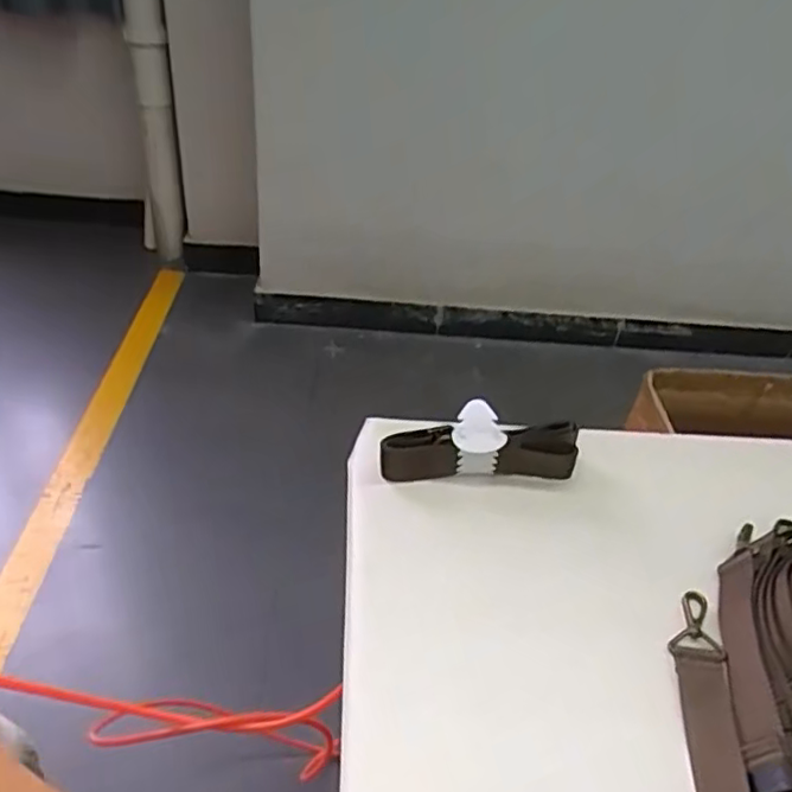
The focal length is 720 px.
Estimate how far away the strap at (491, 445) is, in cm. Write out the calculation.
Opposite edges: (381, 441), (577, 438)
True size ≈ 18.9 cm
Size in the image = √((577 − 381)² + (441 − 438)²) = 196 px
Depth = focal length × true size ÷ size in the image = 720 × 18.9 ÷ 196 = 69.4 cm
